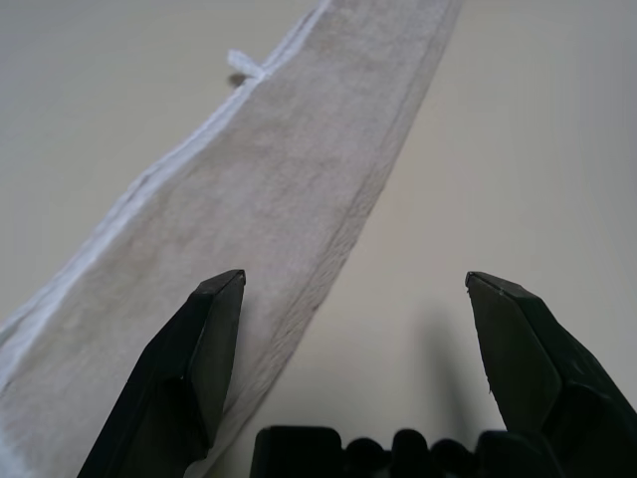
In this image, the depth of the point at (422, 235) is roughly 0.189 m.
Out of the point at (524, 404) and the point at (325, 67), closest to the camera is the point at (524, 404).
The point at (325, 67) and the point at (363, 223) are 0.113 m apart.
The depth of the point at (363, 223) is 0.196 m.
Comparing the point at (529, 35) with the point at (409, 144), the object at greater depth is the point at (529, 35).
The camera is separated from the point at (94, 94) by 0.288 m.
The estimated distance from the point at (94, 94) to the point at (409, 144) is 0.233 m.
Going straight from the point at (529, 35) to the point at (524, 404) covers 0.285 m.
